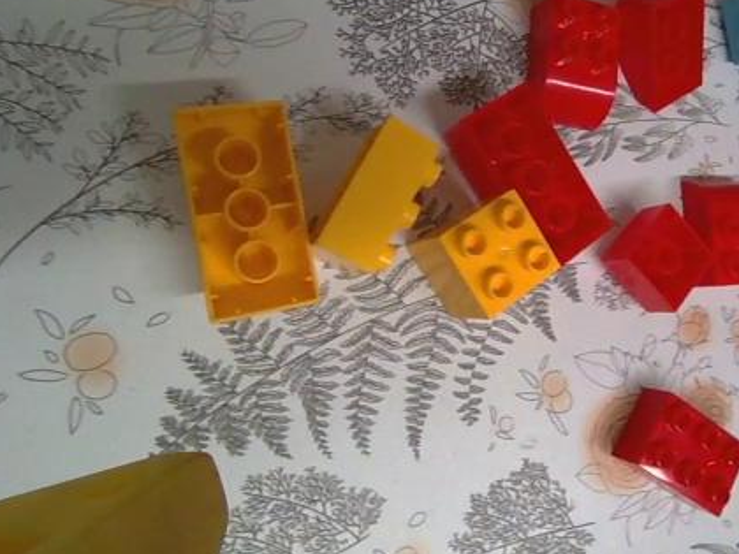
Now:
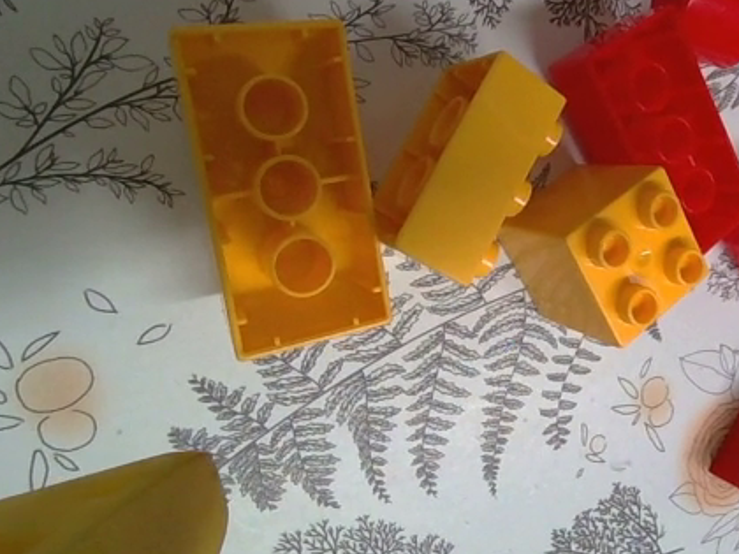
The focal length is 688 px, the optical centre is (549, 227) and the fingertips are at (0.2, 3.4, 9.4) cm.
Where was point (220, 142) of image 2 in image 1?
[203, 180]
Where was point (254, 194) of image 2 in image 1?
[224, 214]
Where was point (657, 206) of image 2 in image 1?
[509, 215]
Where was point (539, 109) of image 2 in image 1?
[420, 153]
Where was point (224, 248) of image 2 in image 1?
[202, 247]
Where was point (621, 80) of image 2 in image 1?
[493, 137]
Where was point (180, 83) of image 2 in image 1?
[179, 147]
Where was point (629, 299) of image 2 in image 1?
[489, 281]
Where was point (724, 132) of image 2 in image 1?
[578, 171]
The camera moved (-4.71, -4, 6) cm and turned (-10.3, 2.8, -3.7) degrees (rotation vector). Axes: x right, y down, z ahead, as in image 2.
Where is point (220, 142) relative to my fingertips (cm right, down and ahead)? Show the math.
Match in image 1: (203, 180)
Lens distortion: small
With the camera's turn undone = (203, 180) rotated by (10.3, -2.8, 3.7) degrees = (156, 25)
Shift in y = 25 - 142 = -117 px
Pixels from centre = 25 - 227 = -202 px
Depth = (focal length * move down - pixels from centre * move ahead) / shift = (688 * (-4) - (-202) * 6) / (-117) = (-2752 - (-1212)) / (-117) = -1540 / (-117) = 13.2 cm
Right of the camera = (x - centre x) * depth / focal length = (220 - 549) * 13.2 / 688 = -6.3 cm
Down from the camera = (y - centre y) * depth / focal length = (142 - 227) * 13.2 / 688 = -1.6 cm
From the fingertips = (right, down, depth) - fingertips = (-6.3, -1.6, 13.2) - (0.2, 3.4, 9.4) = (-6.5, -5.0, 3.8) cm
Would the fingertips close on that exact spot? no
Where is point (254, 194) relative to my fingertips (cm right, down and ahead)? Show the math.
Match in image 1: (224, 214)
Lens distortion: small
With the camera's turn undone = (224, 214) rotated by (10.3, -2.8, 3.7) degrees = (179, 63)
Shift in y = 63 - 194 = -131 px
Pixels from centre = 63 - 227 = -164 px
Depth = (focal length * move down - pixels from centre * move ahead) / shift = (688 * (-4) - (-164) * 6) / (-131) = (-2752 - (-984)) / (-131) = -1768 / (-131) = 13.5 cm
Right of the camera = (x - centre x) * depth / focal length = (254 - 549) * 13.5 / 688 = -5.8 cm
Down from the camera = (y - centre y) * depth / focal length = (194 - 227) * 13.5 / 688 = -0.6 cm
From the fingertips = (right, down, depth) - fingertips = (-5.8, -0.6, 13.5) - (0.2, 3.4, 9.4) = (-6.0, -4.0, 4.1) cm
Would the fingertips close on that exact spot? no
